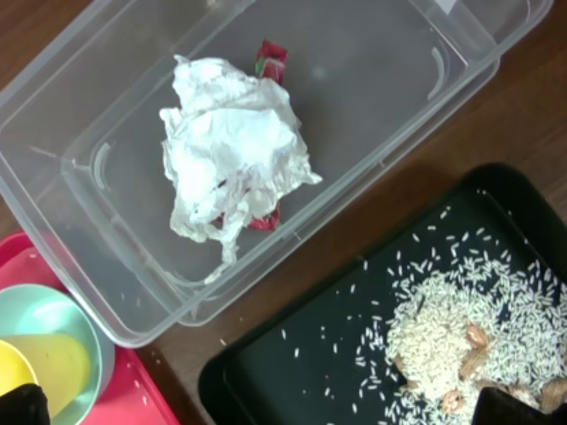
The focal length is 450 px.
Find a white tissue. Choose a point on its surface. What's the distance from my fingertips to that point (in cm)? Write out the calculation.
Where the fingertips would meet: at (258, 407), depth ≈ 9.5 cm
White tissue: at (234, 145), depth ≈ 31.2 cm
Ahead = object depth − fingertip depth = 31.2 − 9.5 = 21.7 cm
Right of the fingertips ≈ -1.8 cm
Down from the fingertips ≈ -10.4 cm
Distance = √(ahead² + right² + down²) = √(21.7² + (-1.8)² + (-10.4)²) = 24.1 cm
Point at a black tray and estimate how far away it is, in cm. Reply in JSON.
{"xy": [268, 405], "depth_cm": 35.0}
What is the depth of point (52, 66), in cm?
28.2
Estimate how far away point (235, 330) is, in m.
0.357
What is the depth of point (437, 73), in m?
0.337
